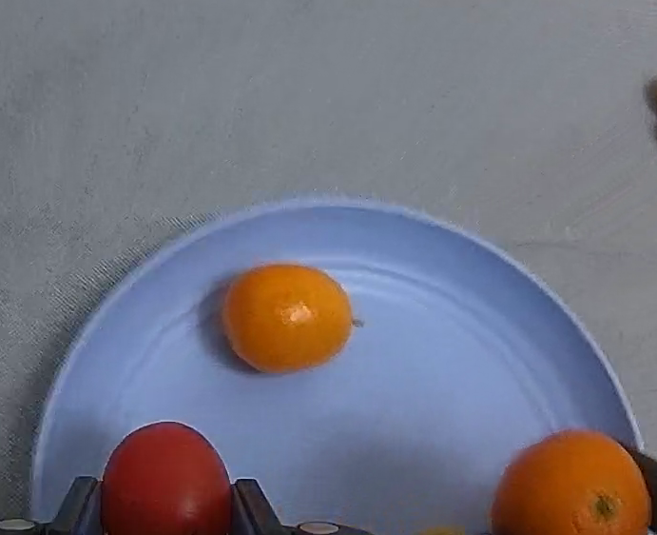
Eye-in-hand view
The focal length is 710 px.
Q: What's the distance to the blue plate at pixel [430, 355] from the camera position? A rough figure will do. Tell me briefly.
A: Depth: 23 centimetres.
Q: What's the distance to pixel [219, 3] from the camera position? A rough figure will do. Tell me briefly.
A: Depth: 31 centimetres.
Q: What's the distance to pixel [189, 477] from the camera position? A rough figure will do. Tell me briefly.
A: Depth: 13 centimetres.
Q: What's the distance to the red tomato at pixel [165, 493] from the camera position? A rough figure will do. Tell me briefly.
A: Depth: 13 centimetres.
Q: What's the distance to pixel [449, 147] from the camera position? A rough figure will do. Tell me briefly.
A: Depth: 30 centimetres.
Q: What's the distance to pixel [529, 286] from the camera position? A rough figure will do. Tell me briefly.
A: Depth: 24 centimetres.
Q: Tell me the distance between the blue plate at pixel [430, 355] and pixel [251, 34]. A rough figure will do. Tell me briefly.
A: My estimate is 17 centimetres.
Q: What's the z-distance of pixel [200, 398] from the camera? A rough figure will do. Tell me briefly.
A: Roughly 21 centimetres from the viewpoint.
